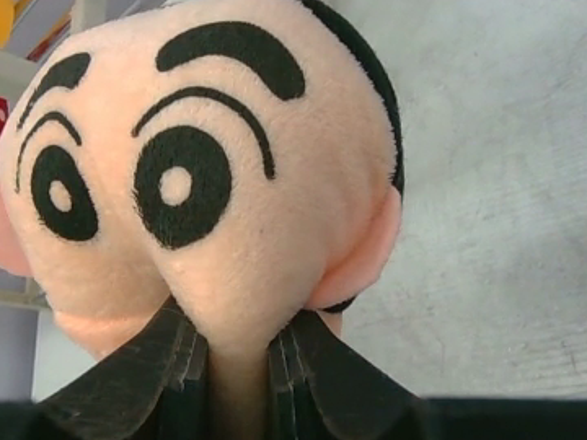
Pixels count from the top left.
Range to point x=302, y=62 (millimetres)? About 114 millimetres from the camera.
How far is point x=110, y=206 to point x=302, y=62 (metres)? Estimated: 0.046 metres.
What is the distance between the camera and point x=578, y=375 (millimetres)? Roughly 297 millimetres.
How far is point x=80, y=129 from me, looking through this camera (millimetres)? Its depth is about 126 millimetres.
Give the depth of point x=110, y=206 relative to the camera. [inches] The depth is 4.9 inches.
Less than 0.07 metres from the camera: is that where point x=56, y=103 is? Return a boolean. False
